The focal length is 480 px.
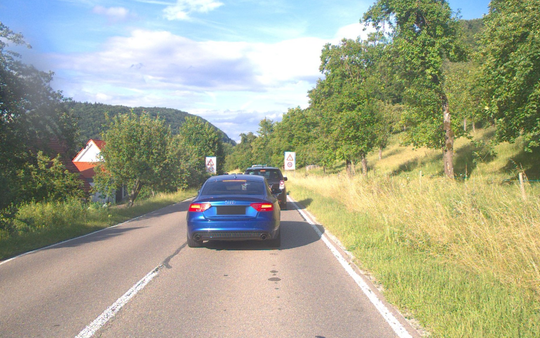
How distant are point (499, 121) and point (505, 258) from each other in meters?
7.24

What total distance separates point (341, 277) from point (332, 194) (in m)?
13.7

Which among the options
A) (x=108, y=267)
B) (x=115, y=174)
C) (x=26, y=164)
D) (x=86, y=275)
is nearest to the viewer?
(x=86, y=275)

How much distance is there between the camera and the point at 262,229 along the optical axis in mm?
8486

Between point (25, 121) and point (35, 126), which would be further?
point (25, 121)

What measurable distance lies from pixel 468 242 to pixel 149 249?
5774 mm

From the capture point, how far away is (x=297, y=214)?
53.7ft

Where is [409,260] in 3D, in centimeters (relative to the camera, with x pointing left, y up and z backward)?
(-205, -128, -700)

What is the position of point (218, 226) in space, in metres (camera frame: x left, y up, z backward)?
(0.91, -0.96, -8.41)

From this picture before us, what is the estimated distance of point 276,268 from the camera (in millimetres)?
7414

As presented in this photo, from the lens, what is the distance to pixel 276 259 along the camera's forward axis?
8190 mm

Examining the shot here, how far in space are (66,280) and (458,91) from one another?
2609cm

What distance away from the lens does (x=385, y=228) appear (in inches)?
408

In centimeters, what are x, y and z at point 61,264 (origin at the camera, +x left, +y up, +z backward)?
(346, -151, -803)

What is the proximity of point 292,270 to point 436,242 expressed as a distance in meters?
2.61

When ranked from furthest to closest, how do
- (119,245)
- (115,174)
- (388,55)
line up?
(115,174) → (388,55) → (119,245)

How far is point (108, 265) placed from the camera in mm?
7756

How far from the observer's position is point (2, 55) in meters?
13.8

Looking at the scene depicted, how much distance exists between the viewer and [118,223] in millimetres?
15601

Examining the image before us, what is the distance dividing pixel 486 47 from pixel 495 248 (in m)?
7.21

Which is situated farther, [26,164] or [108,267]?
[26,164]

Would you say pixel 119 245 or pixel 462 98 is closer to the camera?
pixel 119 245

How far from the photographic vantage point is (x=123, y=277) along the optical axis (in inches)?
269
